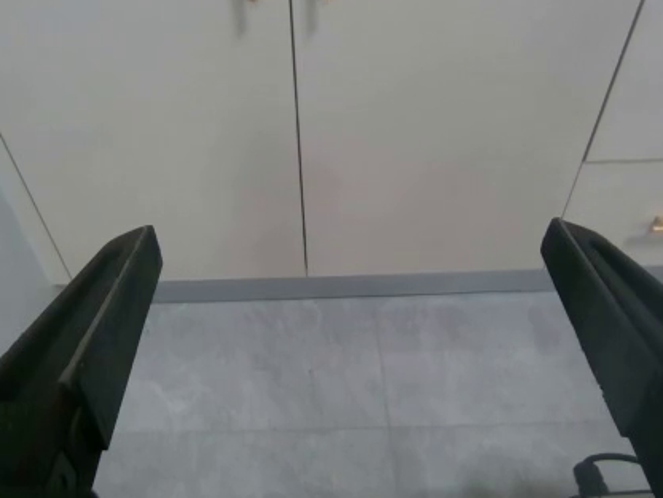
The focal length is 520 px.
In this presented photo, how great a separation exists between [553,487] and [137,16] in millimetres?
865

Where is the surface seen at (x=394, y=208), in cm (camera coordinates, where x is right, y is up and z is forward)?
(10.1, 6.5, 84.1)

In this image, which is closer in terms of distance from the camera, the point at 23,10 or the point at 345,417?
the point at 23,10

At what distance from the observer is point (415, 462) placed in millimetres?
793

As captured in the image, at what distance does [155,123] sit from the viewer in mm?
714

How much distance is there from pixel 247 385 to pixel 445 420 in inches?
13.49

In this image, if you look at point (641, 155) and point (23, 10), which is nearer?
point (23, 10)

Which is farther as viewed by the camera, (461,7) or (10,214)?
(10,214)

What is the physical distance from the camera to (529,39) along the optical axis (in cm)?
66.2

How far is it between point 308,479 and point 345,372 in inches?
8.12

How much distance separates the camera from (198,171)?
30.35 inches

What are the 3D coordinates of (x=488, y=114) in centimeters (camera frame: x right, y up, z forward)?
(21.9, 18.8, 73.2)

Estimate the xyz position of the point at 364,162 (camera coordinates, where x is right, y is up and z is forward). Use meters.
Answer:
(0.048, 0.129, 0.777)

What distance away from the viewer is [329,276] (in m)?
0.946

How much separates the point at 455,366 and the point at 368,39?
1.880ft

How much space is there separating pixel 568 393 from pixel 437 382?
0.730ft

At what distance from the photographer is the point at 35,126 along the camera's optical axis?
2.306ft

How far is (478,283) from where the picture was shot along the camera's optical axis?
3.406 feet

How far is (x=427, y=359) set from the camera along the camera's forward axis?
938 mm

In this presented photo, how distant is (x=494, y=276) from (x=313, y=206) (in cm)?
42.1

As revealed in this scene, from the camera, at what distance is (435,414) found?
0.855 meters
